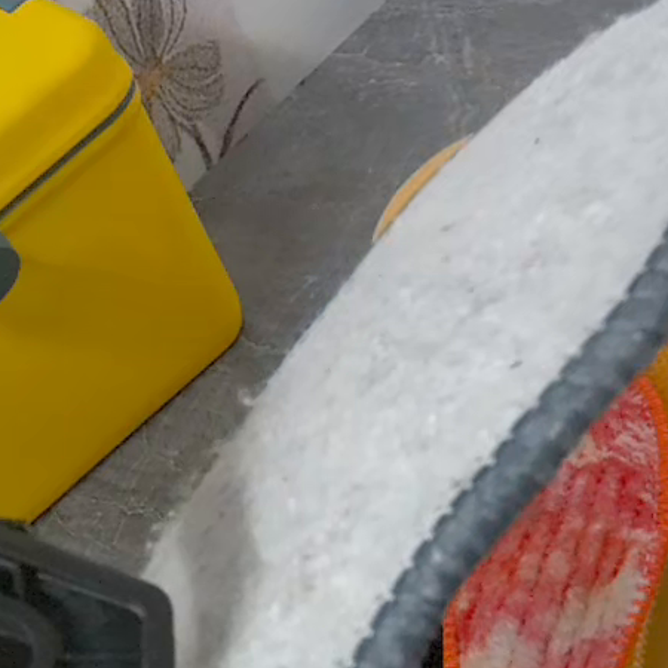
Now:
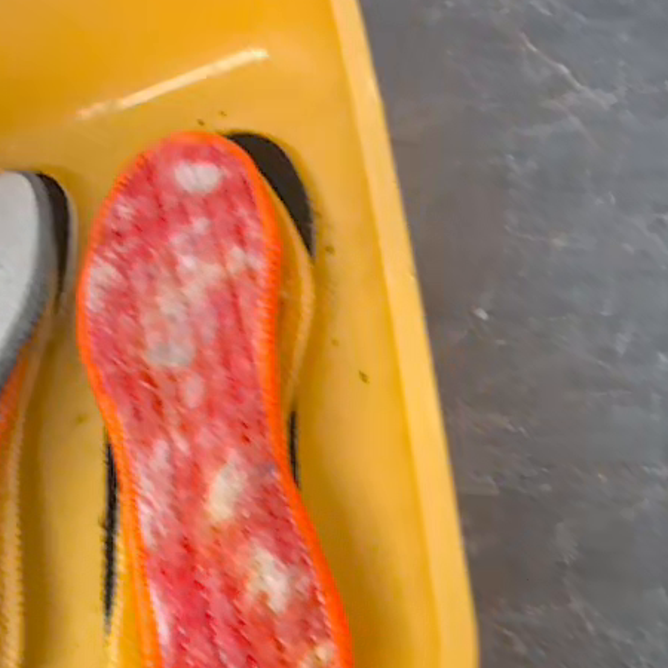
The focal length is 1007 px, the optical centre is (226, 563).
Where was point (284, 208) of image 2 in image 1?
out of view
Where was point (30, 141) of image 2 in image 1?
out of view
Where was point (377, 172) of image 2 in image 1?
out of view
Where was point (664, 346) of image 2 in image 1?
out of view
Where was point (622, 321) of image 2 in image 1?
out of view
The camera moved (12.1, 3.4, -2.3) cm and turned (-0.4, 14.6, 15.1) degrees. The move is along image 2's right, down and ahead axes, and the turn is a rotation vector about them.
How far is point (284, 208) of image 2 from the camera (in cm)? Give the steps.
Match in image 1: out of view, so can't triangulate
Depth ≈ 36.7 cm
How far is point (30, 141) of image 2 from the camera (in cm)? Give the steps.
Match in image 1: out of view, so can't triangulate
Depth ≈ 43.7 cm
